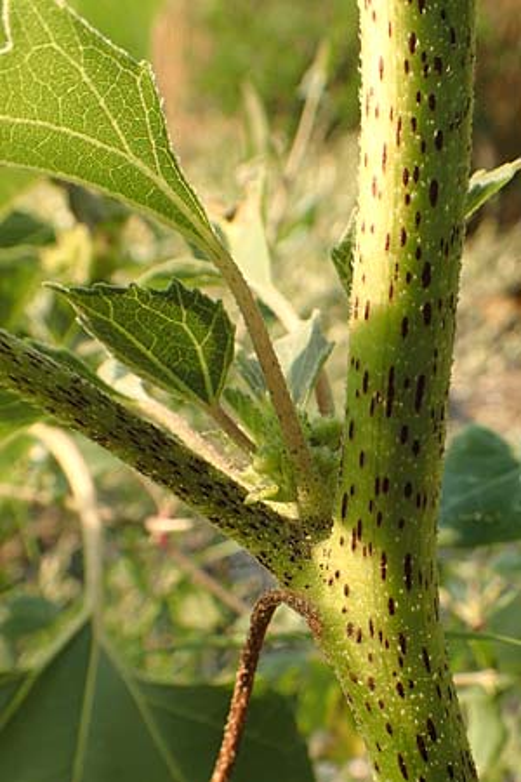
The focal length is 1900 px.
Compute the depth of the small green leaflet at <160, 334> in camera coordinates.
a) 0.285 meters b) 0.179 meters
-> b)
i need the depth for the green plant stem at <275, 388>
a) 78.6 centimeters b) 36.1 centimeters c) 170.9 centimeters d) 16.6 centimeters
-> d)
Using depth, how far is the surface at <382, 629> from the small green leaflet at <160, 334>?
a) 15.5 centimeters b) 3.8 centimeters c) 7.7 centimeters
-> b)
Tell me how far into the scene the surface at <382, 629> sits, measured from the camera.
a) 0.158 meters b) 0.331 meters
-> a)
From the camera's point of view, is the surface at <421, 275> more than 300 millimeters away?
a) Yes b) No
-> b)
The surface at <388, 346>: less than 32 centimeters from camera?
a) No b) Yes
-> b)
